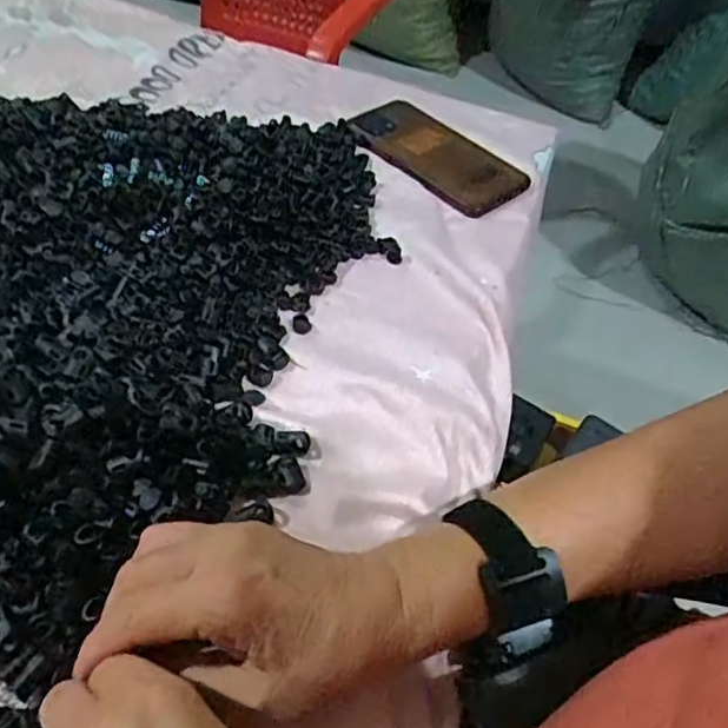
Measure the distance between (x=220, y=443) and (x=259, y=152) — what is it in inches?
9.69

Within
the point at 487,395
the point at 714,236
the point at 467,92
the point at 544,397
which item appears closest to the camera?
the point at 487,395

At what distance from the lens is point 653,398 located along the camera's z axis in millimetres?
1292

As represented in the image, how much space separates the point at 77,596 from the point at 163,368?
0.451ft

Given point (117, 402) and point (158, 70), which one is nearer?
point (117, 402)

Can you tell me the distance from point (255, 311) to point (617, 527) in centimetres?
25.8

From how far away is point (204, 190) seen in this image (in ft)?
1.64

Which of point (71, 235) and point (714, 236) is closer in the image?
point (71, 235)

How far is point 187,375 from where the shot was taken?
15.99 inches

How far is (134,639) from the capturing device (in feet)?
0.90

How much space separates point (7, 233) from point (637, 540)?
42.5 cm

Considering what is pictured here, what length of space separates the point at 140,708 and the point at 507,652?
6.49 inches

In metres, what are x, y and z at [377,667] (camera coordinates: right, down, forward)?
(0.006, 0.127, 0.288)

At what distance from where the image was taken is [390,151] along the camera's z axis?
1.972 feet

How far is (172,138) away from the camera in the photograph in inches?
20.60

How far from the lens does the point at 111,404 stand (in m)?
0.37

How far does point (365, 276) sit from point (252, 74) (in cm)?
29.5

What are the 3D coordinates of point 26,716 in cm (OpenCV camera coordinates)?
(-14.6, 15.3, 29.7)

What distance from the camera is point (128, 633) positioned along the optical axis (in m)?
0.27

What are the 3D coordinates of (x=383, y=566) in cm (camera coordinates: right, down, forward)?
(0.9, 9.2, 31.2)

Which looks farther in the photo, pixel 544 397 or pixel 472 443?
pixel 544 397

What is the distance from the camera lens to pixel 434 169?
580 mm

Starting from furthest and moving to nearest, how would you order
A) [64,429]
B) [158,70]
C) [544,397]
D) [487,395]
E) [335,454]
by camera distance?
[544,397] > [158,70] > [487,395] > [335,454] > [64,429]
